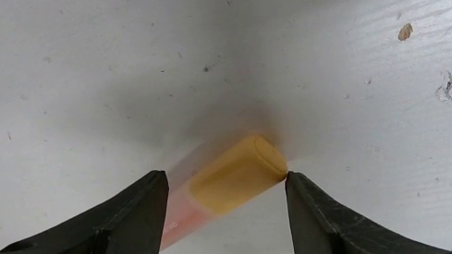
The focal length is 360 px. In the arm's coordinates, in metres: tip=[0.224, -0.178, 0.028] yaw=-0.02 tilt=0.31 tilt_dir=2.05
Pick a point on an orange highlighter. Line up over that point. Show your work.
Orange highlighter: pixel (252, 165)
Going straight down, the gripper lands at: (226, 178)
Error right in the image ≈ 0.012 m
Error up in the image ≈ 0.010 m
Image right, in the arm's axes = (cos(yaw), sin(yaw)) = (cos(-0.02), sin(-0.02)) = (1.000, -0.020)
Image up, in the arm's axes = (-sin(yaw), cos(yaw)) = (0.020, 1.000)
Move = error right × image right + error up × image up = 0.012 × (1.000, -0.020) + 0.010 × (0.020, 1.000) = (0.012, 0.010) m
Target = tip + move = (0.224, -0.178) + (0.012, 0.010) = (0.236, -0.168) m
Distance to move = √(0.012² + 0.010²) = 0.016 m
Already lined up (within 0.02 m)? 0.016 < 0.02, so yes
